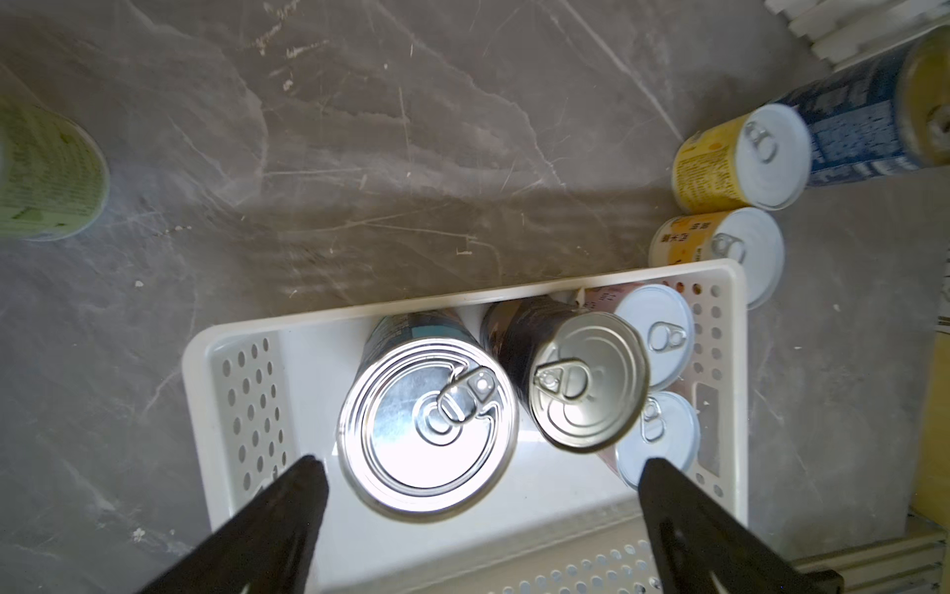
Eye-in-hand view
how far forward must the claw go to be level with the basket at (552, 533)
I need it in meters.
roughly 0.117 meters
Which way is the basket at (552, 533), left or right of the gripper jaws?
right
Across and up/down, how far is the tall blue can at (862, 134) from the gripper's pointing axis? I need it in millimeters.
right by 281 millimeters; up by 72 millimeters
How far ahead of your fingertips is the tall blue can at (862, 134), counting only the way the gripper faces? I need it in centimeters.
roughly 20.0 centimeters
